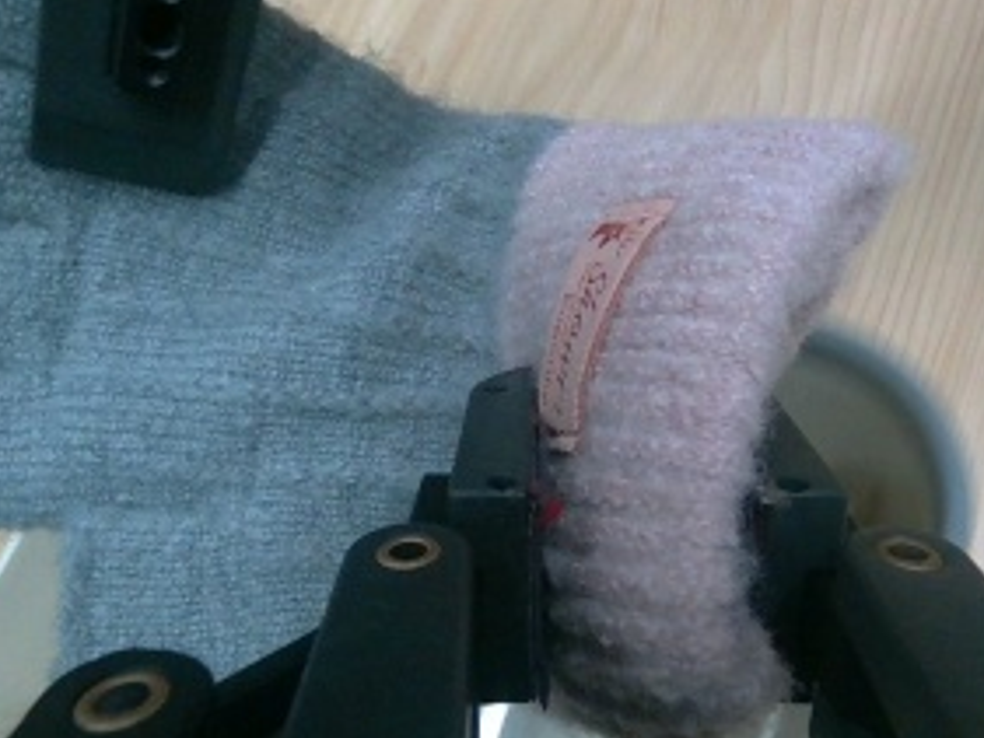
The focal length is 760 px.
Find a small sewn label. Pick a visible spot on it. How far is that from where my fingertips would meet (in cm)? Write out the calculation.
Where the fingertips would meet: pixel (607, 460), depth ≈ 11.4 cm
Small sewn label: pixel (607, 260), depth ≈ 9.7 cm
Forward = object depth − fingertip depth = 9.7 − 11.4 = -1.7 cm
Right of the fingertips ≈ -0.1 cm
Down from the fingertips ≈ -2.7 cm
Distance = √(forward² + right² + down²) = √((-1.7)² + (-0.1)² + (-2.7)²) = 3.2 cm
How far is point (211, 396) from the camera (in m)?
0.114
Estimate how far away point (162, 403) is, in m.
0.111
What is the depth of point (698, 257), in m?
0.092
